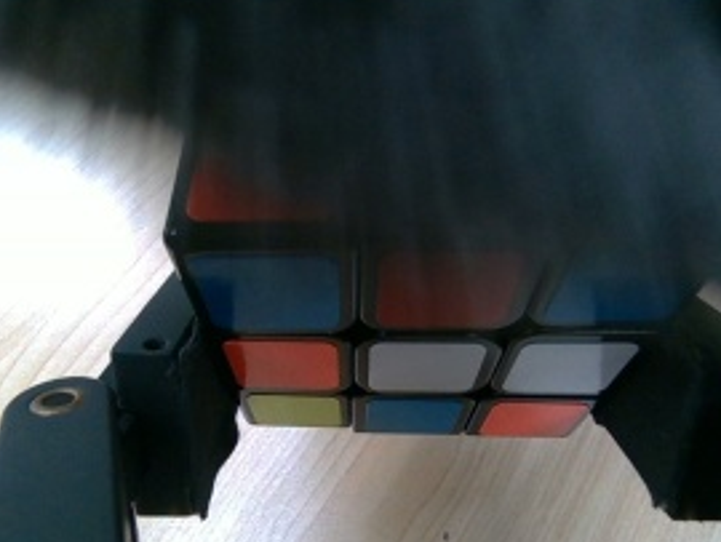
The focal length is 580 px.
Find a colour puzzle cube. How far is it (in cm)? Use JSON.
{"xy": [391, 335], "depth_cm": 8.1}
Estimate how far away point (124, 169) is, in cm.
24.4
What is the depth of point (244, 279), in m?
0.07
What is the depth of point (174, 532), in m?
0.15
